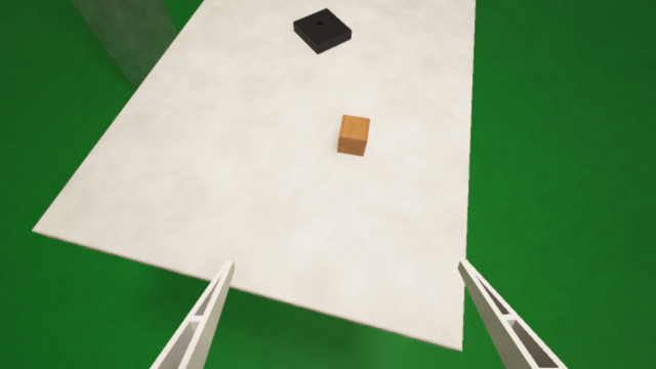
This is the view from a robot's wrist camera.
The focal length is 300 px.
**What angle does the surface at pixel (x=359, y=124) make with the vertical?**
roughly 90°

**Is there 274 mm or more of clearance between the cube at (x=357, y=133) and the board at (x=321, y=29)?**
no

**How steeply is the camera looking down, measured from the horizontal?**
roughly 63°

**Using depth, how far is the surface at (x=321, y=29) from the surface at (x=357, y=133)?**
roughly 243 mm

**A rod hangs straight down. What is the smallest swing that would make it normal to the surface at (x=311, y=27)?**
roughly 0°

